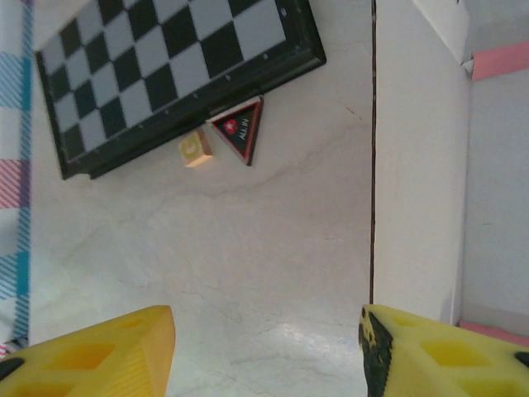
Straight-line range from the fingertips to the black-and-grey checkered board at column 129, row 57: 35 cm.
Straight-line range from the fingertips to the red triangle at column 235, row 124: 26 cm.
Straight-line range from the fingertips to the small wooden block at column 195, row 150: 28 cm.
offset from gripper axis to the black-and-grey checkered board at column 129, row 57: Left 15 cm and up 6 cm.
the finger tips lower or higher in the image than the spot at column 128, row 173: Lower.
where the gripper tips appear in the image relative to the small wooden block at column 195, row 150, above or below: Below.
